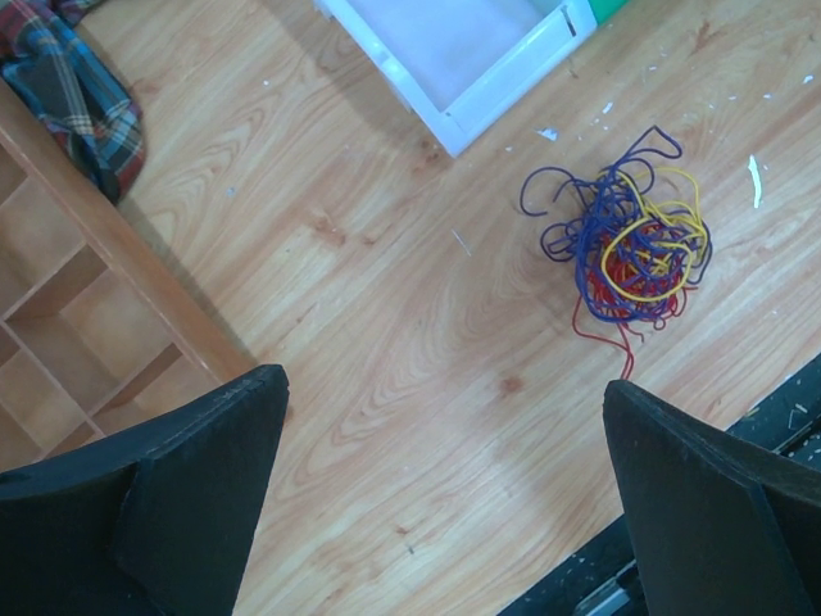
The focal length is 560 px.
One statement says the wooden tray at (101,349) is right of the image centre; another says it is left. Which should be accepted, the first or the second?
the second
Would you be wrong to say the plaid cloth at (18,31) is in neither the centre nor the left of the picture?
yes
